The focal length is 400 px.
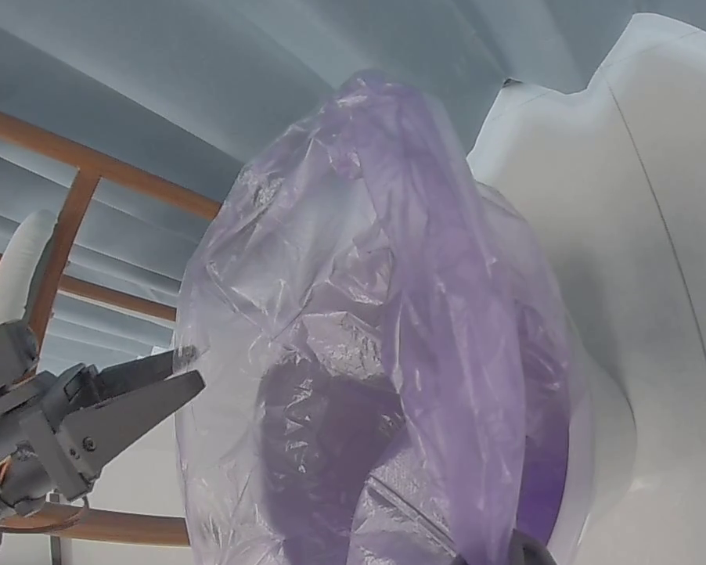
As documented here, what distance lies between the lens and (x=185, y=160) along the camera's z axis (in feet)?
1.95

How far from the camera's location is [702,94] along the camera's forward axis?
12.02 inches

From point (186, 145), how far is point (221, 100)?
122 mm

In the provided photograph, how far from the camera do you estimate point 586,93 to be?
41.8 cm

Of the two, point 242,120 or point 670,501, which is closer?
point 670,501

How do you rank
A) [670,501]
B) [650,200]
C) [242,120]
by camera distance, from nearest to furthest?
1. [670,501]
2. [650,200]
3. [242,120]

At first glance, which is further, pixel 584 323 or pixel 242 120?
pixel 242 120

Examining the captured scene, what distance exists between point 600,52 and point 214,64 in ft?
1.43

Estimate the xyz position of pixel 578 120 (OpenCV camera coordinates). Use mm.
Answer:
(249, -201, 415)

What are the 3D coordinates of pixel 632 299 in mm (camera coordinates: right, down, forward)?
(254, 10, 314)

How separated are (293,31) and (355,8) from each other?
7.6cm

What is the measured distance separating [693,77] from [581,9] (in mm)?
145

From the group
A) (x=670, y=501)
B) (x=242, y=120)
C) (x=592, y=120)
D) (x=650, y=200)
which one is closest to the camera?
(x=670, y=501)

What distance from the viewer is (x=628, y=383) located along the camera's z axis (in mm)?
295

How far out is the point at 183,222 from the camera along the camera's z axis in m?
0.63

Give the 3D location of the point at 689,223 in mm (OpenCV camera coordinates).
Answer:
(302, -67, 288)

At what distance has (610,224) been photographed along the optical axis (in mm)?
353

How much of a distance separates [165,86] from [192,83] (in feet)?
0.10

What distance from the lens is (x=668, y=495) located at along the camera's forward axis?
0.24 m

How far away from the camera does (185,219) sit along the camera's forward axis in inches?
24.73

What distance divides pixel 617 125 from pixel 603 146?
31 mm

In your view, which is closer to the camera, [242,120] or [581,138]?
[581,138]

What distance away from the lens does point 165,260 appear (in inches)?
31.37
